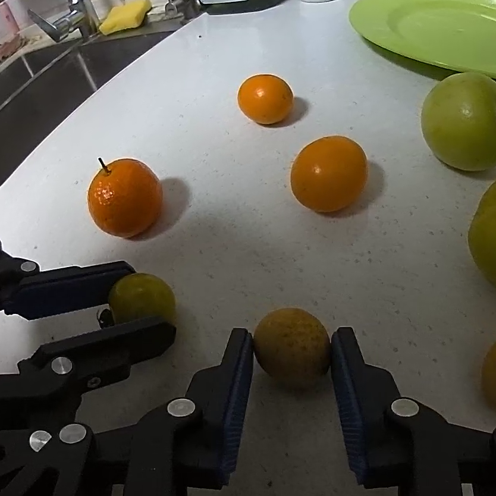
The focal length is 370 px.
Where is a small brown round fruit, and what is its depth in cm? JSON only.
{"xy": [292, 348], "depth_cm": 11.3}
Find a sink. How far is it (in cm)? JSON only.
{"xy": [49, 87], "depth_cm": 44.3}
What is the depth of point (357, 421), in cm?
7.6
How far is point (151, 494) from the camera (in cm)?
5.0
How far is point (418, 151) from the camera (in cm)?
19.0
